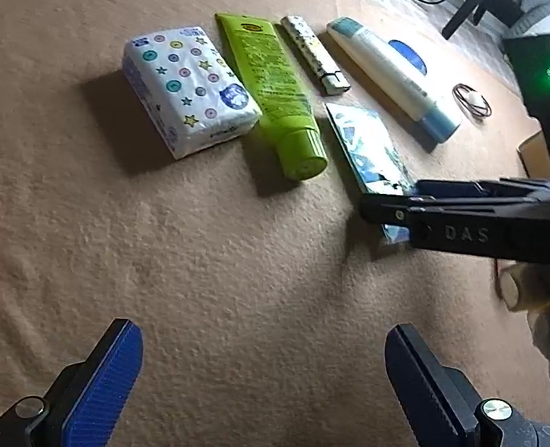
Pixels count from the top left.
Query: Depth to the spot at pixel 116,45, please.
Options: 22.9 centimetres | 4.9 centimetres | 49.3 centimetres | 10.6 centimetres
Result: 22.9 centimetres
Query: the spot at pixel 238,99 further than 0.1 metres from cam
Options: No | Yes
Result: Yes
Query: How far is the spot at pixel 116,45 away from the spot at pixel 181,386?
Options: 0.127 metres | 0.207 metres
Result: 0.207 metres
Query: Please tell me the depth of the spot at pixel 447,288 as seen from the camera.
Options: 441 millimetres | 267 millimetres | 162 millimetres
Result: 267 millimetres
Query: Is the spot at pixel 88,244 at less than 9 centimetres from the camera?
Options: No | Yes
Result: No
